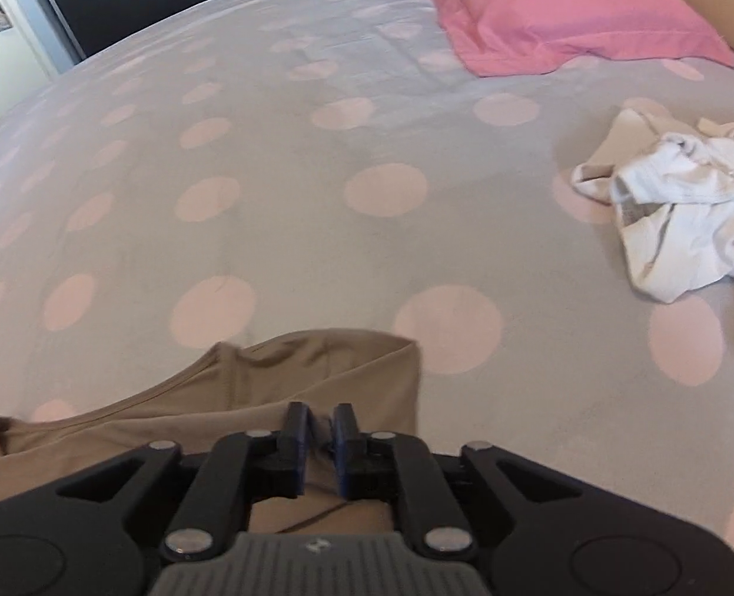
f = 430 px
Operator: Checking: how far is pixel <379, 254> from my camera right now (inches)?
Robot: about 13.3 inches
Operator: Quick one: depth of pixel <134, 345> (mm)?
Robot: about 326 millimetres
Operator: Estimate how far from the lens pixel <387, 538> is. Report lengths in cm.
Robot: about 5.7 centimetres
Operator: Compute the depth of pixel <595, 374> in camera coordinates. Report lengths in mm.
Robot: about 250 millimetres
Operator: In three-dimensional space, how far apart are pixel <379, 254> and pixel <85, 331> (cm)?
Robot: about 27.3 centimetres
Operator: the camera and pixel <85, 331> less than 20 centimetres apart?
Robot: no
